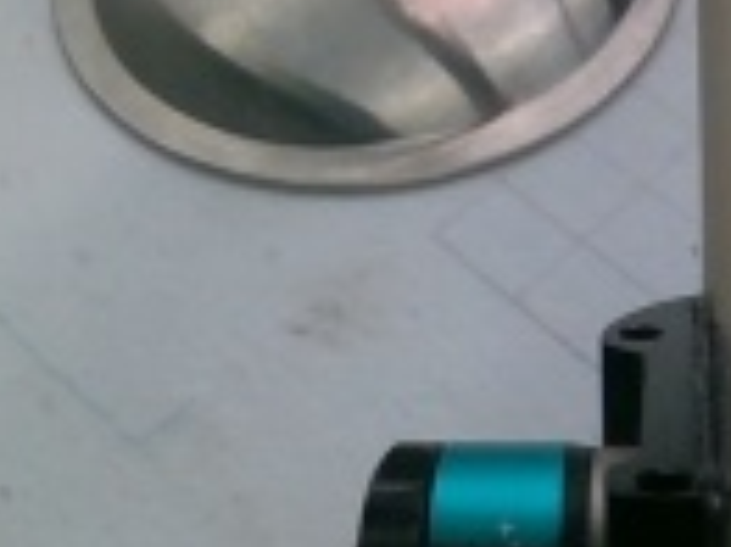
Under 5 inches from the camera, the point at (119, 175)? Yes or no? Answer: no
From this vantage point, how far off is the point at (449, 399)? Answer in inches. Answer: roughly 9.2 inches
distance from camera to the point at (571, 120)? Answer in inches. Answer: roughly 10.5 inches
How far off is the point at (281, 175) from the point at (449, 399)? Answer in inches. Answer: roughly 2.5 inches
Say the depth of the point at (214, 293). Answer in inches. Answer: roughly 10.2 inches
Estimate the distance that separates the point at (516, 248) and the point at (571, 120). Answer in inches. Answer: roughly 1.4 inches
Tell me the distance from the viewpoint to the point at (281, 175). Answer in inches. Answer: roughly 10.6 inches
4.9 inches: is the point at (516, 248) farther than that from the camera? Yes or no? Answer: yes
